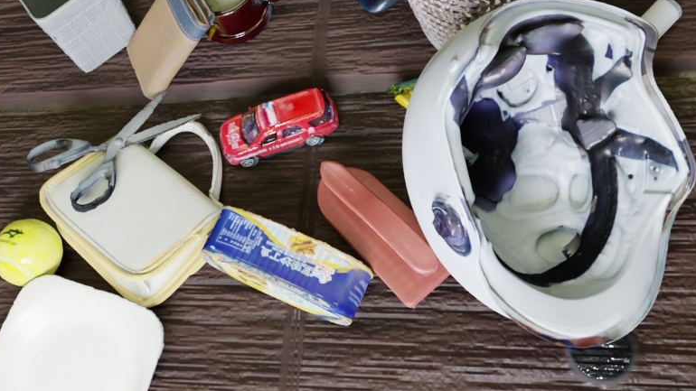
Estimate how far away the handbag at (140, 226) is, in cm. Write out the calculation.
Edges: (76, 251), (215, 139)
Actual size across the line of sight: about 17.4 cm
Size in the image = sqrt((215 - 76)^2 + (251 - 139)^2) = 179 px
Focal length: about 830 px
Depth = focal length * actual size / size in the image = 830 * 17.4 / 179 = 80.7 cm
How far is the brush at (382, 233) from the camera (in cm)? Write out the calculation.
Edges: (321, 162), (435, 288)
Actual size across the line of sight: about 14.8 cm
Size in the image = sqrt((435 - 321)^2 + (288 - 162)^2) = 170 px
Depth = focal length * actual size / size in the image = 830 * 14.8 / 170 = 72.3 cm
